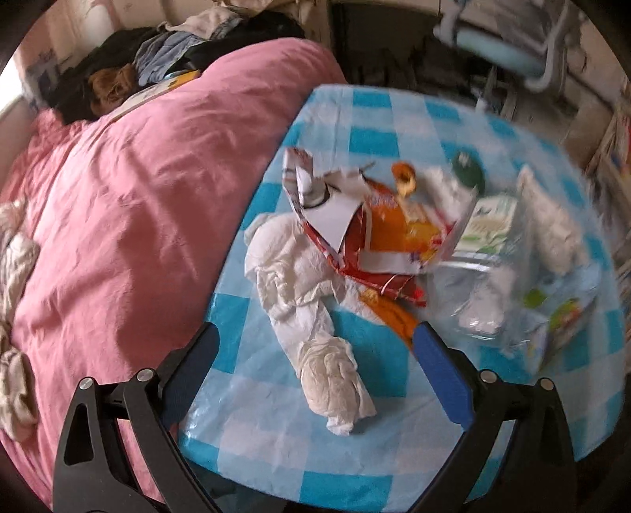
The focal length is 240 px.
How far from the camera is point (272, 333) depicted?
0.507 feet

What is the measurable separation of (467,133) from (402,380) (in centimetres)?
31.5

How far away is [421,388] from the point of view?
0.423ft

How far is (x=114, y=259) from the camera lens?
14.1 centimetres

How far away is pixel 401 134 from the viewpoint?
0.823ft

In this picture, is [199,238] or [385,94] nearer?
[199,238]

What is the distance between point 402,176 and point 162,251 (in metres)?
0.198

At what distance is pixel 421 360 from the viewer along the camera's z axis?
0.097m

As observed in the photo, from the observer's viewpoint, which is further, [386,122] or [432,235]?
[386,122]

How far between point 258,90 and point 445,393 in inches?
14.68

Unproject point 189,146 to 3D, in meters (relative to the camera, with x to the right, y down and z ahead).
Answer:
(-0.129, -0.114, 0.210)

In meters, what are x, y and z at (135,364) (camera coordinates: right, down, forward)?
(-0.121, 0.073, 0.120)

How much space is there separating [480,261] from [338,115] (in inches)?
10.20

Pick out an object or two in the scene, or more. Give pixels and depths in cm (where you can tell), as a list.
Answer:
- clear plastic bottle (481, 284)
- orange snack wrapper (391, 237): 15.1 cm
- long crumpled white tissue (288, 272): 16.3 cm
- blue checked table (375, 134): 25.1 cm
- pink duvet (118, 197): 17.3 cm

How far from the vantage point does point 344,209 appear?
0.474ft

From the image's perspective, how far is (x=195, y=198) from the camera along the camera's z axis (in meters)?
0.190

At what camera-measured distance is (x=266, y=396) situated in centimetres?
13.4

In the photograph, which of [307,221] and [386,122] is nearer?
[307,221]
